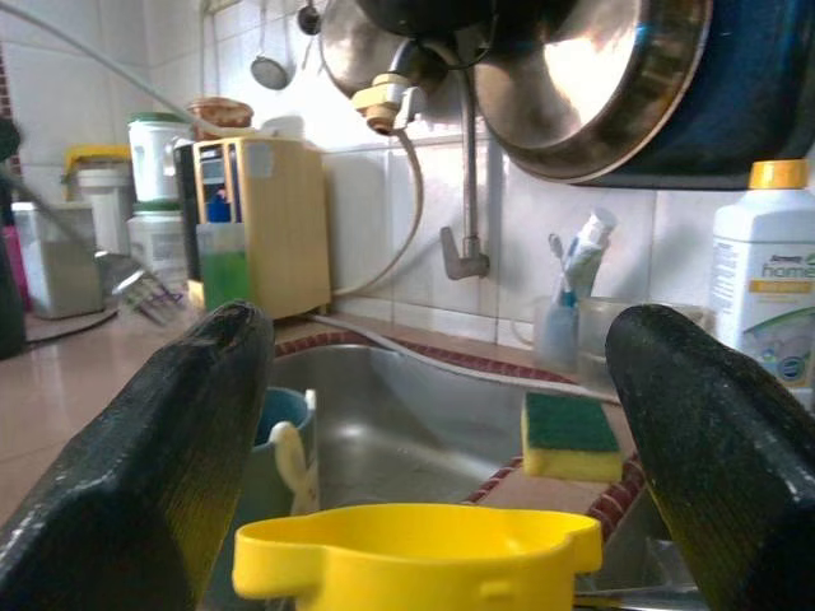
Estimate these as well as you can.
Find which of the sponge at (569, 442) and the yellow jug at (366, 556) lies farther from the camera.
The sponge

